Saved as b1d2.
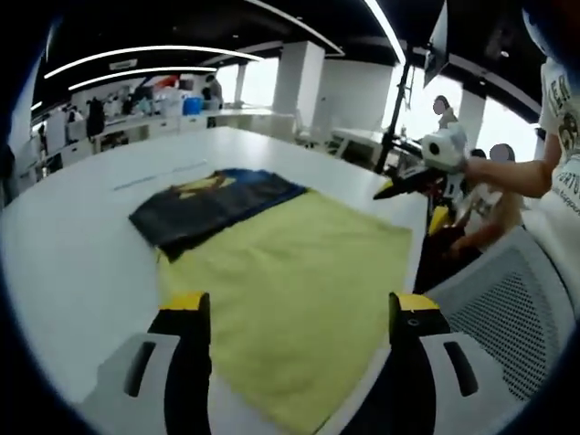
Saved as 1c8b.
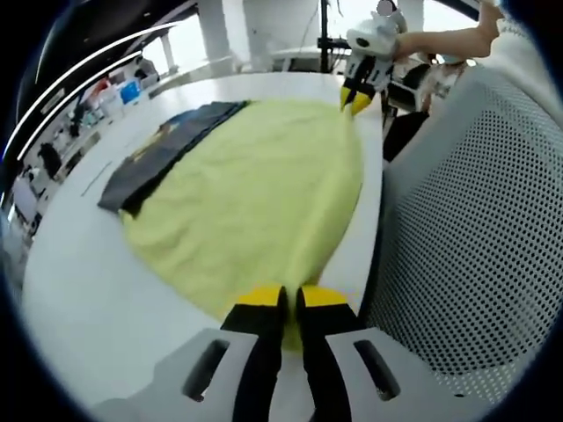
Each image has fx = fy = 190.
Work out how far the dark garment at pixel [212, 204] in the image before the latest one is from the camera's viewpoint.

I'd estimate 12.6 inches.

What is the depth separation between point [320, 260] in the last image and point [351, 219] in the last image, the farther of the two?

That's about 0.8 inches.

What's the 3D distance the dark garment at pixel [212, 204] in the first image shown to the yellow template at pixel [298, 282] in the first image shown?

Best guess: 8.0 inches.

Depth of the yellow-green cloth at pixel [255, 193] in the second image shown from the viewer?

Looks like 7.1 inches.

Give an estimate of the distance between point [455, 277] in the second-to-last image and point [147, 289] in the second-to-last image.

I get 14.1 inches.

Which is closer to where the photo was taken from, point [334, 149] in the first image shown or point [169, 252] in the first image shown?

point [169, 252] in the first image shown

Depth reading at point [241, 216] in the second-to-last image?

About 11.9 inches from the camera.

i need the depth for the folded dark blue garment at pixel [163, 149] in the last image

That's 10.2 inches.

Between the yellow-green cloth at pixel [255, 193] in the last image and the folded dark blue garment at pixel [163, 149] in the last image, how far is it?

Estimated: 8.6 inches.

